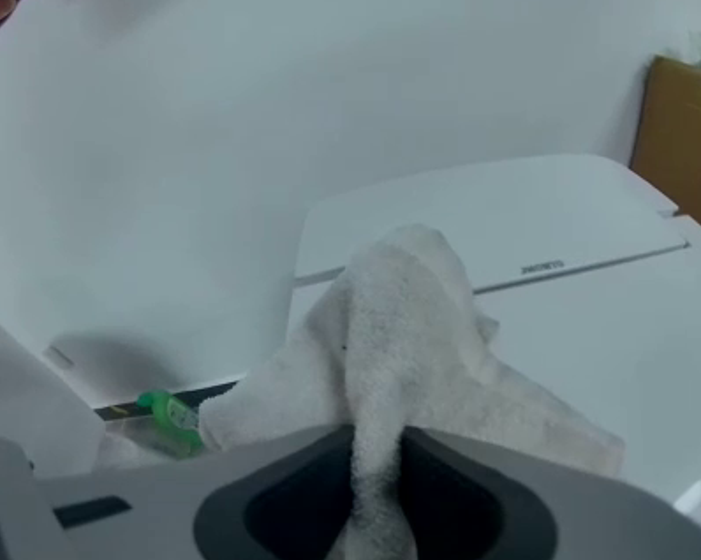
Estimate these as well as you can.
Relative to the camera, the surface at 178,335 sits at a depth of 57.3 cm.
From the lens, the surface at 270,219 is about 42.2 cm away.
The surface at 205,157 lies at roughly 35.2 cm from the camera.
